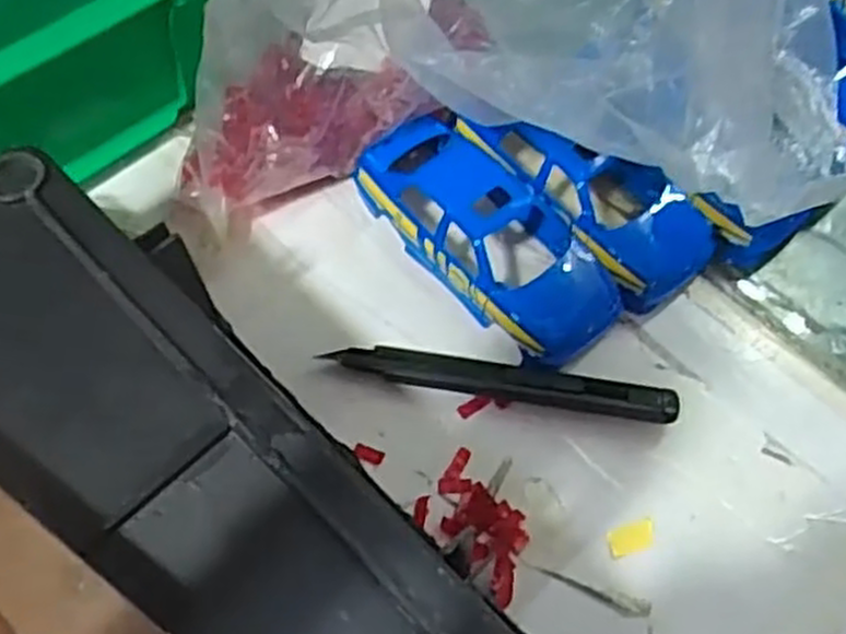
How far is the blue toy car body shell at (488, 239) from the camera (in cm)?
37.6
